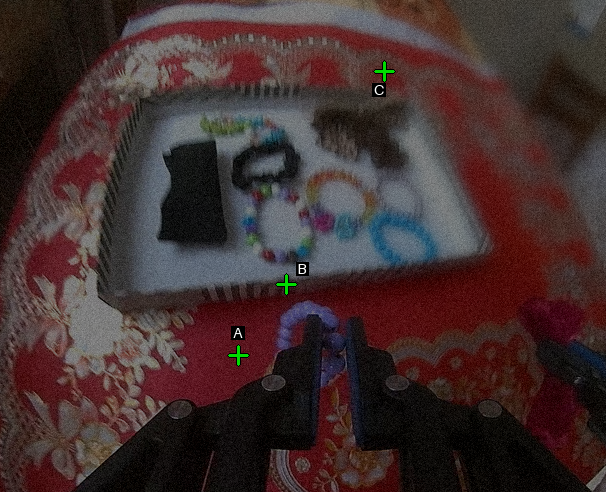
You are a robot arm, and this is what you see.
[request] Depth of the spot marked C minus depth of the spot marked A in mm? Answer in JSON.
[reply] {"answer_mm": 190}
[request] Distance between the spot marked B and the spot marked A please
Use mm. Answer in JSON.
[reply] {"answer_mm": 63}
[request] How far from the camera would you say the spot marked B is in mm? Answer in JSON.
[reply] {"answer_mm": 204}
